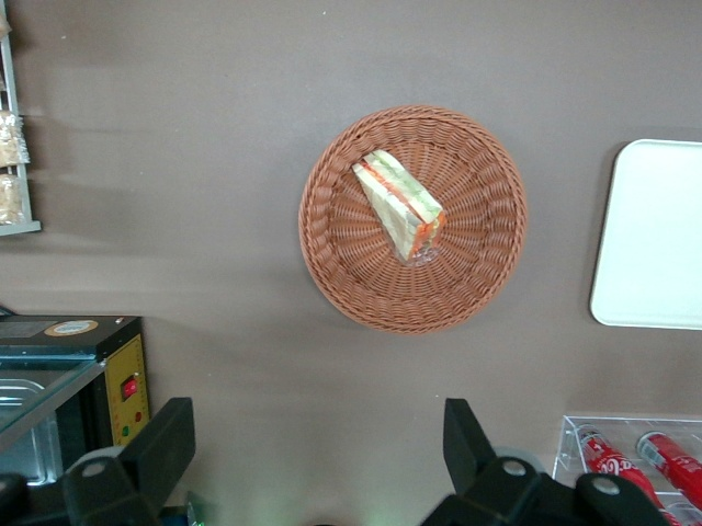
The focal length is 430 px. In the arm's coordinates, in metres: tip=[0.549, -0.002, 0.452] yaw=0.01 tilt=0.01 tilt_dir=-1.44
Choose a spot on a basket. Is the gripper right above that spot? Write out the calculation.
Basket: pixel (330, 242)
Going straight down, the gripper lands at: (343, 251)
Gap right in the image ≈ -0.017 m
Gap up in the image ≈ 0.012 m
Image right, in the arm's axes = (cos(yaw), sin(yaw)) = (cos(0.01), sin(0.01)) = (1.000, 0.010)
Image up, in the arm's axes = (-sin(yaw), cos(yaw)) = (-0.010, 1.000)
Move = gap right × image right + gap up × image up = -0.017 × (1.000, 0.010) + 0.012 × (-0.010, 1.000) = (-0.017, 0.012) m
New position = tip + move = (0.549, -0.002) + (-0.017, 0.012) = (0.532, 0.010) m
Distance to move = √((-0.017)² + 0.012²) = 0.021 m
Lined up (within 0.02 m)? 0.021 ≥ 0.02, so no
